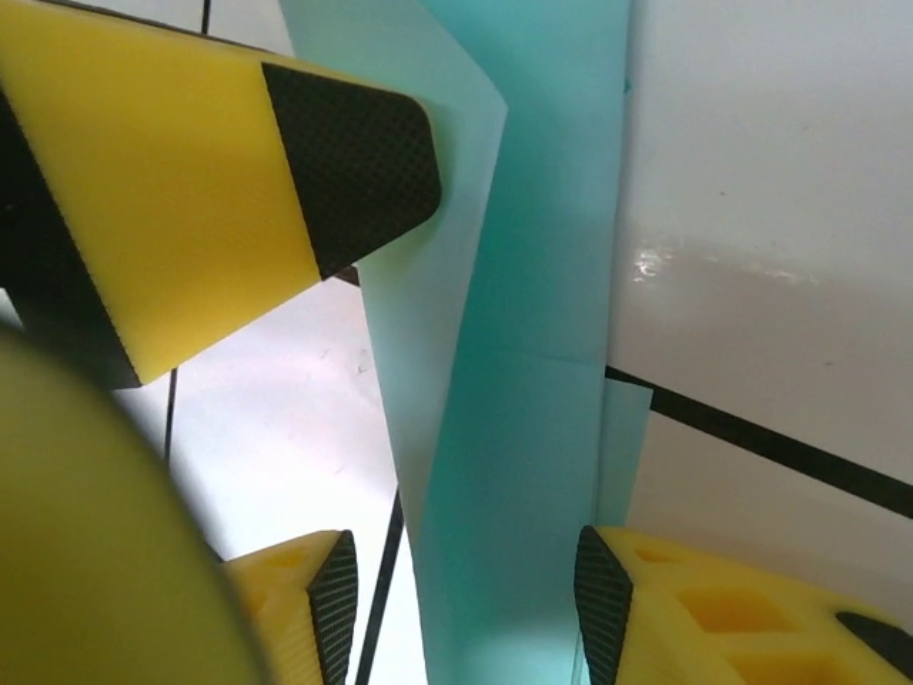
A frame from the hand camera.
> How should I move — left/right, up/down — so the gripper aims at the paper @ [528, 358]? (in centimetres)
1.0 cm to the right, 2.8 cm up
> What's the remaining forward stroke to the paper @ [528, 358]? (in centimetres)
roughly 1.7 cm
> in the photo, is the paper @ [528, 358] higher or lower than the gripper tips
higher
